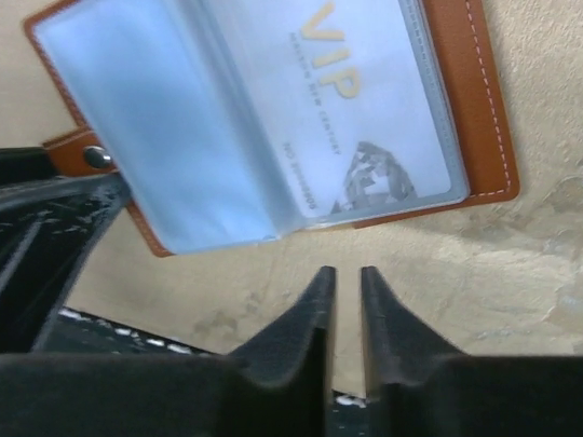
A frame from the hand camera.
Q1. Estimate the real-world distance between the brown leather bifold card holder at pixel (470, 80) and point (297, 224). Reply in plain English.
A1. The 3D distance between the brown leather bifold card holder at pixel (470, 80) and point (297, 224) comes to 0.077 metres.

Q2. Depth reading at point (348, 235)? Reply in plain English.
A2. Point (348, 235) lies at roughly 0.178 metres from the camera.

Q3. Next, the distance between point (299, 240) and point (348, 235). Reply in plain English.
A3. Point (299, 240) and point (348, 235) are 0.021 metres apart.

